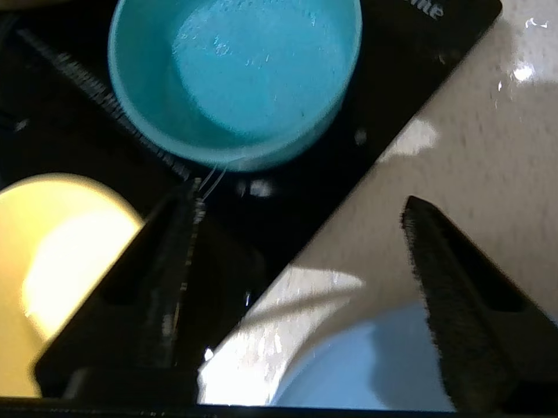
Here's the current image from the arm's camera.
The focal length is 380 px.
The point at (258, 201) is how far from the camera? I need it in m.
0.209 m.
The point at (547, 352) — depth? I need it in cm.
7.1 cm.
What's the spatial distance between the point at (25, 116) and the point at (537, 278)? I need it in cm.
30.5 cm.
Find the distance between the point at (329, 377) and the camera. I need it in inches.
7.4 in.
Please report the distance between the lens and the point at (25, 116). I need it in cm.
23.3 cm.
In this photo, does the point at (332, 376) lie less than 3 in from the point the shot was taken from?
No.
